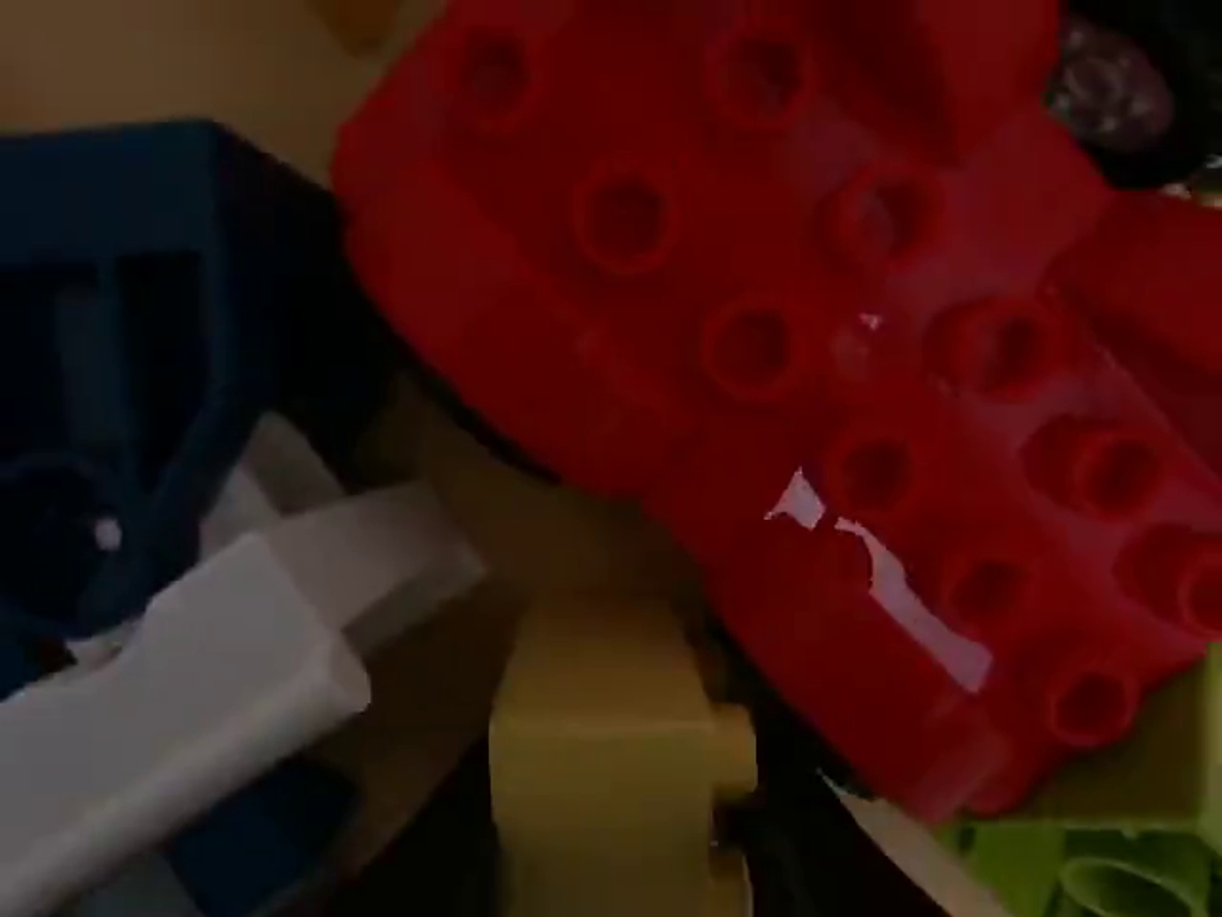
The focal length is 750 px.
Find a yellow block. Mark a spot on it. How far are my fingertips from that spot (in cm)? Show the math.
Where the fingertips would meet: at (631, 736), depth ≈ 9.5 cm
Yellow block: at (617, 786), depth ≈ 6.7 cm
Ahead = object depth - fingertip depth = 6.7 - 9.5 = -2.8 cm
Right of the fingertips ≈ -0.1 cm
Down from the fingertips ≈ -0.5 cm
Distance = √(ahead² + right² + down²) = √((-2.8)² + (-0.1)² + (-0.5)²) = 2.8 cm
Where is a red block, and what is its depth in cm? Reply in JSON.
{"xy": [632, 362], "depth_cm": 6.4}
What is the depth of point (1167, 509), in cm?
6.9
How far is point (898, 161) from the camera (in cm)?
6.4
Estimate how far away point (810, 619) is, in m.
0.07
